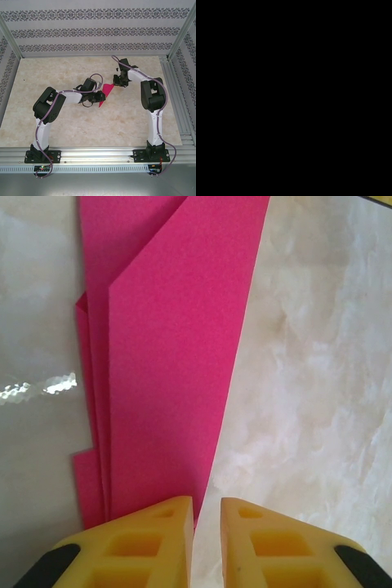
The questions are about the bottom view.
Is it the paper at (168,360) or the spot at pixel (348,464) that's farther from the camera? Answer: The spot at pixel (348,464).
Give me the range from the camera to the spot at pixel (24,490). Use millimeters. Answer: 68 mm.
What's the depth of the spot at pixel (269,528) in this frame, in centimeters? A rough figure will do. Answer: 7 cm.
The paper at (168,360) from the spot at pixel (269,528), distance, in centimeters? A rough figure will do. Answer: 5 cm.
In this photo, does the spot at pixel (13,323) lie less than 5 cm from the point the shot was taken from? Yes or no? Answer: No.
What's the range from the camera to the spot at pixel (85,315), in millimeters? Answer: 74 mm.
